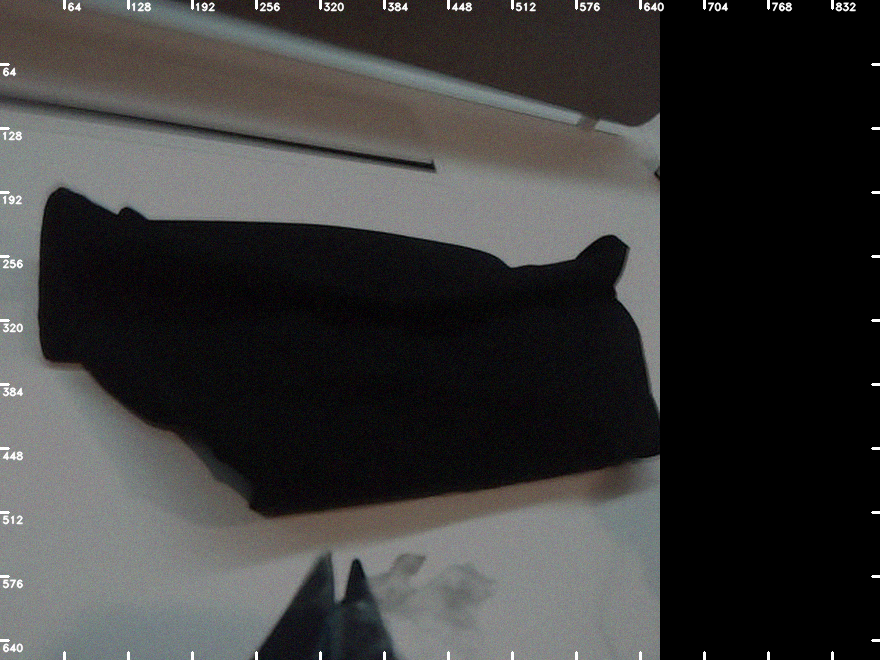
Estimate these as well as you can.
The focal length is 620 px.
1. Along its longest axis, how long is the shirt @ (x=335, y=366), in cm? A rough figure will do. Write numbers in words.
forty-three centimetres
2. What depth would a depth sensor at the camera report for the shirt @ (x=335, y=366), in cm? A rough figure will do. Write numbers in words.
thirty-six centimetres
